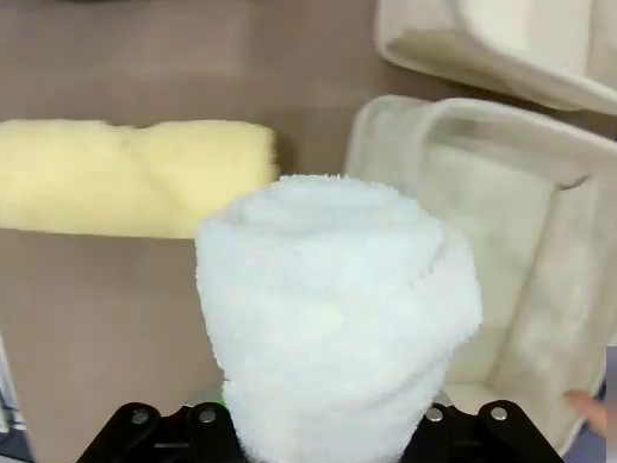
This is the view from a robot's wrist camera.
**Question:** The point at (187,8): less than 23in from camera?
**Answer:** yes

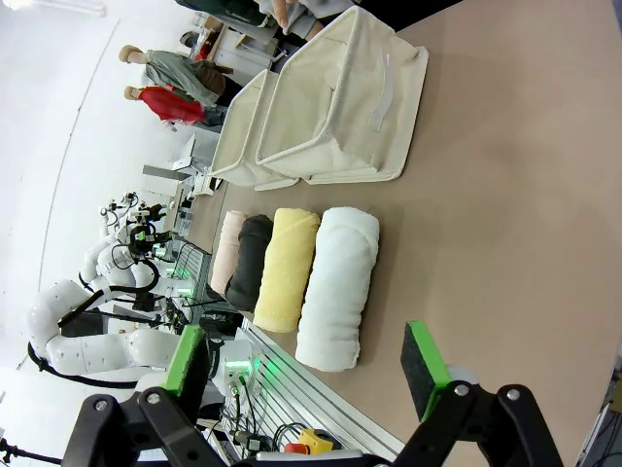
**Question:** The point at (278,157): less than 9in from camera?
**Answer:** no

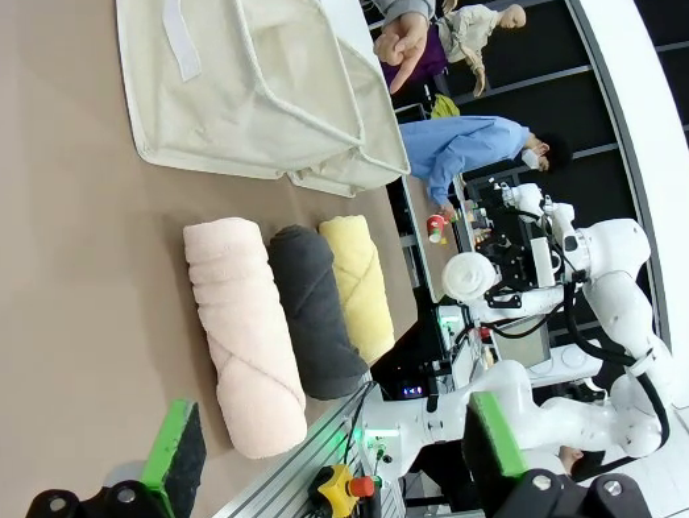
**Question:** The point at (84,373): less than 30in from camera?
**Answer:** yes

